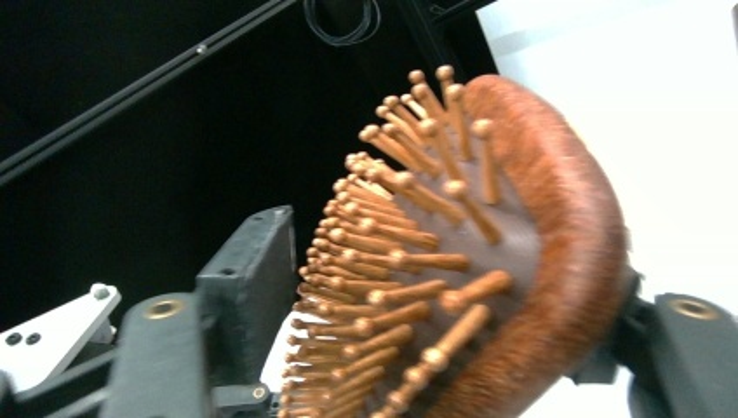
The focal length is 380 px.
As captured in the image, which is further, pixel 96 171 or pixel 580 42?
pixel 580 42

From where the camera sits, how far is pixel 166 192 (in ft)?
3.721

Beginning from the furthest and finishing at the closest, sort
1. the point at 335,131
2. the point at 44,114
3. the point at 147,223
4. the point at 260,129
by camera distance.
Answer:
1. the point at 335,131
2. the point at 260,129
3. the point at 147,223
4. the point at 44,114

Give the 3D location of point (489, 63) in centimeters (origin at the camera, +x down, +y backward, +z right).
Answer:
(-53.4, -138.7, 44.8)

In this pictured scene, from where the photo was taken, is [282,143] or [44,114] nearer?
[44,114]

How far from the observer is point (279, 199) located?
1.309 m

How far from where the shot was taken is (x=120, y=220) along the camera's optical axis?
1091 millimetres

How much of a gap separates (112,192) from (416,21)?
1118 mm

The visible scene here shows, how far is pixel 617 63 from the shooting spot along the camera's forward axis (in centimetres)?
125.7

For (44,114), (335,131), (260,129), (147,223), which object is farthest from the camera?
(335,131)

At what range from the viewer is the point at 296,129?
4.313 feet

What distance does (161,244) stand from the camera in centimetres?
114.9

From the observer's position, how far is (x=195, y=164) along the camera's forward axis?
1161 millimetres

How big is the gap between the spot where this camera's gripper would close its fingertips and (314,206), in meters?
1.276

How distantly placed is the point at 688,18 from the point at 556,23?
1.185 ft

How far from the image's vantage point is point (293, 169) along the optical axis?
4.339 ft

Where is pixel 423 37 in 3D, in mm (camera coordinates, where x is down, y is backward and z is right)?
(-613, -1350, 200)

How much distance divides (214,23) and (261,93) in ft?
0.770

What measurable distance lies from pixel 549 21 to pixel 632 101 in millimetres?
403

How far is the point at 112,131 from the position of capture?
1034 mm

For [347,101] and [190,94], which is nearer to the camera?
[190,94]

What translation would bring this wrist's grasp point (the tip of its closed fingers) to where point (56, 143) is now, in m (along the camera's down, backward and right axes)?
(-0.174, -0.854, -0.810)

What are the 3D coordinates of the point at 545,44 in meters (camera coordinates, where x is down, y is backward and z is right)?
(-0.601, -1.375, 0.649)

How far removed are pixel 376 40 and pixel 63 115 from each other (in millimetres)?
989

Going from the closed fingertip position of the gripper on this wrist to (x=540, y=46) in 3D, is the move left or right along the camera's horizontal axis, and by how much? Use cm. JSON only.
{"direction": "right", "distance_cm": 62.9}

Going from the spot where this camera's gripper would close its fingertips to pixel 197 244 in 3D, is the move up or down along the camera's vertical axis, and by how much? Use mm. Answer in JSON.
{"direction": "down", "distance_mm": 107}

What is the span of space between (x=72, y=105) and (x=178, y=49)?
31.0 centimetres
